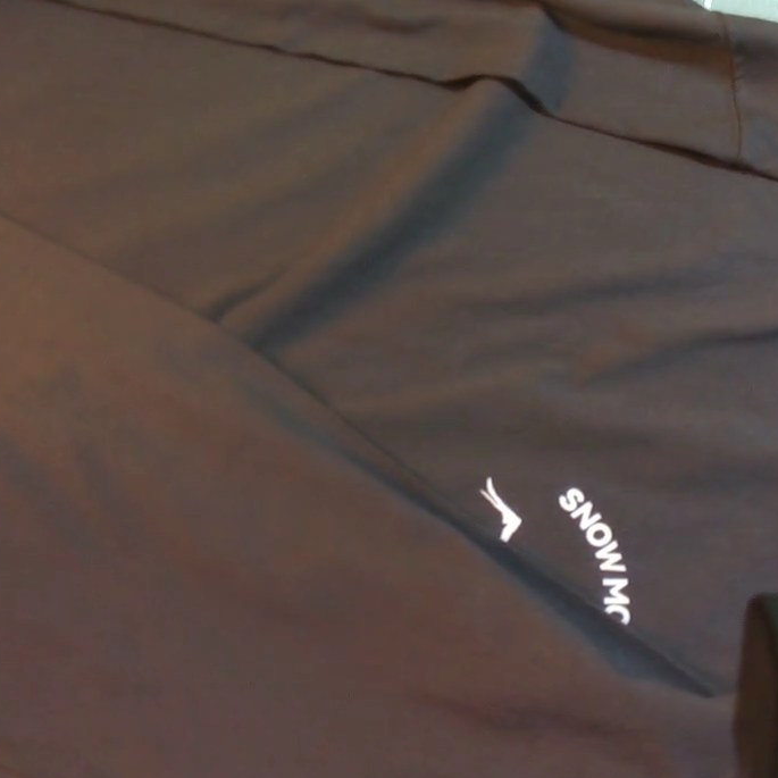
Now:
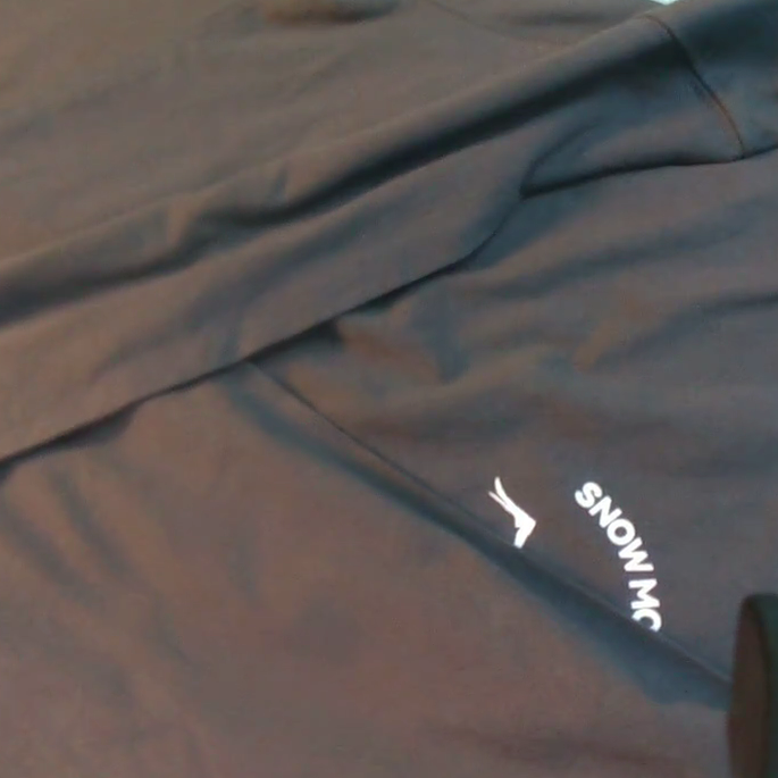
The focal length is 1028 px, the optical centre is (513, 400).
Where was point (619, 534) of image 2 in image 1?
[597, 537]
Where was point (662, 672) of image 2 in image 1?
[629, 659]
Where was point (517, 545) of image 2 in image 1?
[503, 540]
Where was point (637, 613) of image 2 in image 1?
[609, 608]
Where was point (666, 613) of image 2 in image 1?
[634, 610]
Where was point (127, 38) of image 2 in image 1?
[184, 53]
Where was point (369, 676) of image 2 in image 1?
[358, 645]
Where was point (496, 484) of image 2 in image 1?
[488, 484]
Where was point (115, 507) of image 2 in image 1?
[136, 472]
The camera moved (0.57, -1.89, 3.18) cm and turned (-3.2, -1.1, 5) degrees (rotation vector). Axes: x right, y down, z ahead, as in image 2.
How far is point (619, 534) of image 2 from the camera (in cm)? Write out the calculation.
Same point in image 1: (597, 537)
Lens distortion: small
Corrected for the turn = (597, 537) rotated by (3.2, 1.1, -5) degrees = (625, 471)
Disparity in y = 471 - 534 = -63 px
Pixels from centre = 471 - 400 = 71 px
Depth = (focal length × move down - pixels from centre × move ahead) / disparity = (1028 × (-1.89) - 71 × 3.18) / (-63) = (-1942.92 - 225.78) / (-63) = -2168.7 / (-63) = 34.4 cm
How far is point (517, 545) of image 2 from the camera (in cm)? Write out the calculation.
Same point in image 1: (503, 540)
Lens distortion: small
Corrected for the turn = (503, 540) rotated by (3.2, 1.1, -5) degrees = (532, 481)
Disparity in y = 481 - 545 = -64 px
Pixels from centre = 481 - 400 = 81 px
Depth = (focal length × move down - pixels from centre × move ahead) / disparity = (1028 × (-1.89) - 81 × 3.18) / (-64) = (-1942.92 - 257.58) / (-64) = -2200.5 / (-64) = 34.4 cm
